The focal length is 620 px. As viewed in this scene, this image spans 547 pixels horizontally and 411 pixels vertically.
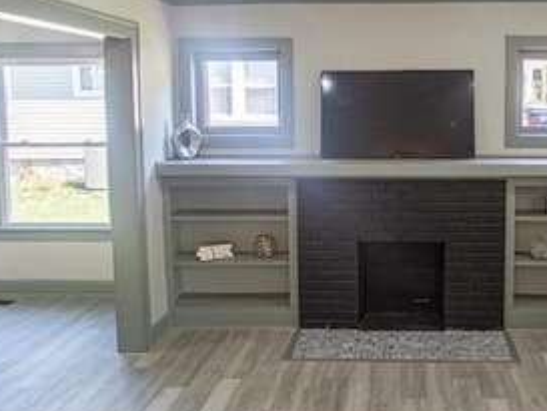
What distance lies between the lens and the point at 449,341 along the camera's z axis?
14.2ft

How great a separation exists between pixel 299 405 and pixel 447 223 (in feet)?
5.50

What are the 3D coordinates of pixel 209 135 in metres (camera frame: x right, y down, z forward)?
(-0.48, -0.57, 5.11)

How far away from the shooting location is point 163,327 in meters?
4.87

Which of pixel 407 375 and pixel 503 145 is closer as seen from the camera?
pixel 407 375

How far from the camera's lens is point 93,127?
5.79 metres

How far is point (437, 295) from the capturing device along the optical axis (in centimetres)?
472

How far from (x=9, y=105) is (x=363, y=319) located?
3.65 m

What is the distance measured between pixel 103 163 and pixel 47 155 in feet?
1.63

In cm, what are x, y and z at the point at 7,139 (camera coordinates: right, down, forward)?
(-228, -61, 595)

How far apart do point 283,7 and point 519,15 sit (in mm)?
1831

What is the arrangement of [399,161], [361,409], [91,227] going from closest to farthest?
1. [361,409]
2. [399,161]
3. [91,227]

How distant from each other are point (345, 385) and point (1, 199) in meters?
3.73

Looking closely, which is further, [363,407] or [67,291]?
[67,291]

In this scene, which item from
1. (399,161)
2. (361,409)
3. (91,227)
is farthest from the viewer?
(91,227)

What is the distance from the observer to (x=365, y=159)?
15.2ft

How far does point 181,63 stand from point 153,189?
1.07m

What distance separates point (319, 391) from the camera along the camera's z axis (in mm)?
3801

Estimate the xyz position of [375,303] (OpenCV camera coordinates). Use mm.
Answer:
(823, 767, 4860)

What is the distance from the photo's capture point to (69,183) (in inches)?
234

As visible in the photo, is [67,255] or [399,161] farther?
[67,255]

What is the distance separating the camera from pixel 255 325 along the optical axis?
488 cm

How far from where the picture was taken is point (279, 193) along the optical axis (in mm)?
4961
